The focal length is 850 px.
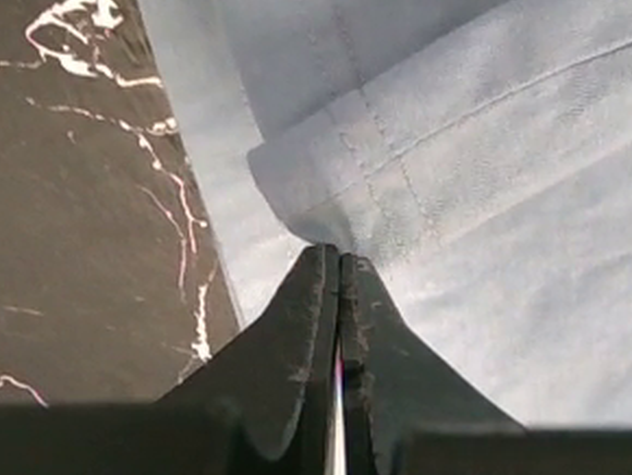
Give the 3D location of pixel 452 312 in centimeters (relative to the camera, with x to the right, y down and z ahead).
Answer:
(3.6, 1.9, 22.3)

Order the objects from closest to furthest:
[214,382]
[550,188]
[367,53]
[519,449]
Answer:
[519,449] < [214,382] < [367,53] < [550,188]

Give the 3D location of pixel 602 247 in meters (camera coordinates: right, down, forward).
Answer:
(0.072, 0.002, 0.213)

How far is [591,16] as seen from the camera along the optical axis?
0.554 ft

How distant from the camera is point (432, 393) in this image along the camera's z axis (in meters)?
0.086

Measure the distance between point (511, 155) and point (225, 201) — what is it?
68 mm

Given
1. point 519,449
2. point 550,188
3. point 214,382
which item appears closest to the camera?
point 519,449

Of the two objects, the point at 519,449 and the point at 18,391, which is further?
the point at 18,391

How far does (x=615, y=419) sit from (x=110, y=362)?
0.469 feet

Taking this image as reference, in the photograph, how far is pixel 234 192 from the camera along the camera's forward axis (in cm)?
20.2

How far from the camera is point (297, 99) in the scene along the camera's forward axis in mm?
184

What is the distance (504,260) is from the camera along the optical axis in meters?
0.215

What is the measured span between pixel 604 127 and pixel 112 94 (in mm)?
109

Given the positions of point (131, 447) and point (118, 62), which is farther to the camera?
point (118, 62)

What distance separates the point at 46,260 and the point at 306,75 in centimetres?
8.1

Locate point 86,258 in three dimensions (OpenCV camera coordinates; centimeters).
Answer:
(-5.6, 0.5, 21.1)

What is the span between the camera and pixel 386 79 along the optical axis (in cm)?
17.8

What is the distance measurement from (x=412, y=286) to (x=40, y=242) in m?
0.092

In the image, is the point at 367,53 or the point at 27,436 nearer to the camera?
the point at 27,436

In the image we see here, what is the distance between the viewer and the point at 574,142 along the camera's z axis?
0.183 m

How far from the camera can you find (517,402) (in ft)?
0.794

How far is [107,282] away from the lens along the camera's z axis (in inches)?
8.48

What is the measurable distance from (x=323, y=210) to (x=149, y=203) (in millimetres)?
46
